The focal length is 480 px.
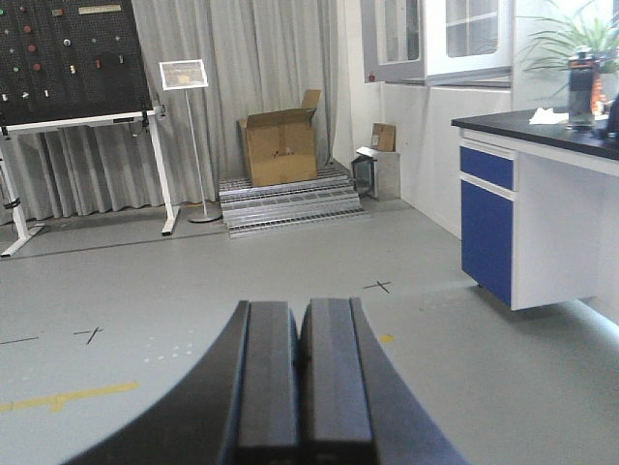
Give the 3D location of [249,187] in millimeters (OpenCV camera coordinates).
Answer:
(-362, -172, 3511)

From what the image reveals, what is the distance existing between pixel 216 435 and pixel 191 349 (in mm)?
1940

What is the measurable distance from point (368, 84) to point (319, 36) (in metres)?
0.54

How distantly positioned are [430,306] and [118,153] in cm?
276.7

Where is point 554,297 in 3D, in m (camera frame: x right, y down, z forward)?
(0.962, 0.326, 1.801)

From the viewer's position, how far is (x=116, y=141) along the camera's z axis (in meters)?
3.75

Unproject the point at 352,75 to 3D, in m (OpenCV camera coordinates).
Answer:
(0.437, -1.091, 3.843)

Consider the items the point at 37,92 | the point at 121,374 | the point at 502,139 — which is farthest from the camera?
the point at 37,92

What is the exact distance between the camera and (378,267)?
247.0 cm

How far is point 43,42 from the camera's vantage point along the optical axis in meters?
2.94

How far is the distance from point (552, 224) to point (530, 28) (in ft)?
2.68

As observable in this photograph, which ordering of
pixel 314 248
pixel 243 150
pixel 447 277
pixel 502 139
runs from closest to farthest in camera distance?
pixel 502 139 < pixel 447 277 < pixel 314 248 < pixel 243 150

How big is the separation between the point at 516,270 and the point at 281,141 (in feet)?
6.69

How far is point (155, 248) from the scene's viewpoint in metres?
3.05

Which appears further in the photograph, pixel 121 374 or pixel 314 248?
pixel 314 248

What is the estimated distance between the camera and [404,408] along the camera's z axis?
0.260ft

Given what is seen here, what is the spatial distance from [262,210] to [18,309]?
1.53m

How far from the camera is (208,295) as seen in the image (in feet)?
7.64

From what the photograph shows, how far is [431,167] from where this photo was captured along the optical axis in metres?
3.02

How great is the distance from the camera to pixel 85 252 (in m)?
3.11

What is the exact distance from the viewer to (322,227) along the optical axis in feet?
10.38

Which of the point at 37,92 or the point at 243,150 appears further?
the point at 243,150

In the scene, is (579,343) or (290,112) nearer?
(579,343)
